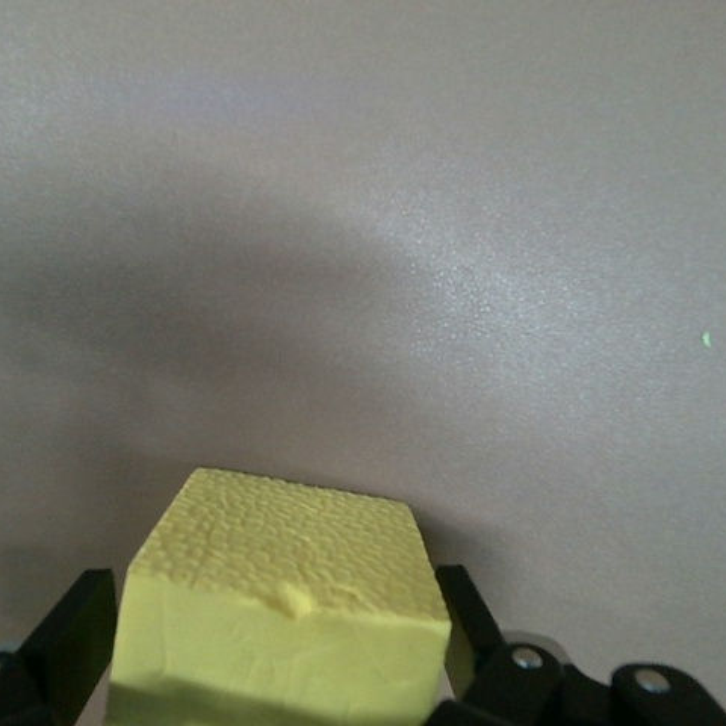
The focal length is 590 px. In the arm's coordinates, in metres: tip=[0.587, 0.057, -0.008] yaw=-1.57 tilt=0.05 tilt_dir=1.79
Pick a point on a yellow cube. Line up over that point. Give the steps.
Yellow cube: pixel (283, 604)
Going straight down, the gripper lands at: (276, 578)
Gap right in the picture: about 0.008 m
Gap up in the picture: about 0.026 m (measured in the arm's xy plane; from this camera angle, the point appears below the landing spot)
Picture right, in the arm's axes = (cos(yaw), sin(yaw)) = (cos(-1.57), sin(-1.57)) = (0.001, -1.000)
Picture up, in the arm's axes = (-sin(yaw), cos(yaw)) = (1.000, 0.001)
Move = gap right * picture right + gap up * picture up = 0.008 * (0.001, -1.000) + 0.026 * (1.000, 0.001) = (0.026, -0.008) m
Target = tip + move = (0.587, 0.057) + (0.026, -0.008) = (0.613, 0.049) m
Distance to move = sqrt(0.026^2 + (-0.008)^2) = 0.027 m
Lined up to begin with (within 0.02 m)? 0.027 >= 0.02, so no
